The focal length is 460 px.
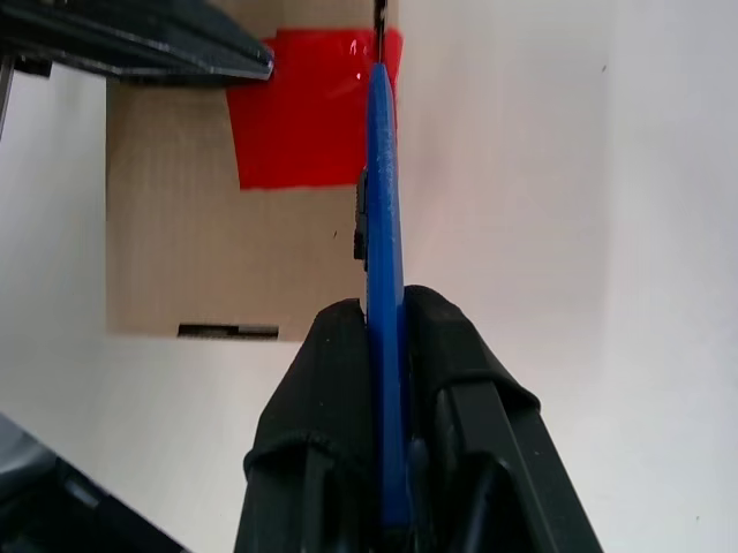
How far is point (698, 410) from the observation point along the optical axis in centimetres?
19.5

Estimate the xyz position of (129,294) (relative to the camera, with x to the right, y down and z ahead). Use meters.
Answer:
(-0.070, 0.006, 0.135)

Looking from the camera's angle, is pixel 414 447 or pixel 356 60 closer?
pixel 414 447

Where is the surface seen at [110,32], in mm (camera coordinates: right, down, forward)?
(-62, -59, 109)

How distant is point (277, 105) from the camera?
130mm

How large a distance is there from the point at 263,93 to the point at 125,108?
42mm

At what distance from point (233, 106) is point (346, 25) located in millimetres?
40

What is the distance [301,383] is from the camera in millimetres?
65

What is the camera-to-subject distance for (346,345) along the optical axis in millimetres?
70

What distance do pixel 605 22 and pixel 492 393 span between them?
0.688ft

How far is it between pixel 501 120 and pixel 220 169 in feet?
0.435

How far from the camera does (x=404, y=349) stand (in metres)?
0.074

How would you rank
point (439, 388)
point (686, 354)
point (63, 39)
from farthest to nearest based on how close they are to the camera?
point (686, 354), point (63, 39), point (439, 388)

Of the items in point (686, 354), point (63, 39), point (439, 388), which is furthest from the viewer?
point (686, 354)

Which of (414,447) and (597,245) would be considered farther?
(597,245)

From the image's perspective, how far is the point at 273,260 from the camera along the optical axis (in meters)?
0.132

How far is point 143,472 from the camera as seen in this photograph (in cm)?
22.5

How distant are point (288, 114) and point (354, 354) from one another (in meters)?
0.087

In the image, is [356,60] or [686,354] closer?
[356,60]

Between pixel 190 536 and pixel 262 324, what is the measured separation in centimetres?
15.4

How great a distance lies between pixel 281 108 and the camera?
13.0 centimetres

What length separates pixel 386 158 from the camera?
96mm

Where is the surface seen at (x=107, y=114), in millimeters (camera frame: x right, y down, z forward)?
(-76, -48, 134)
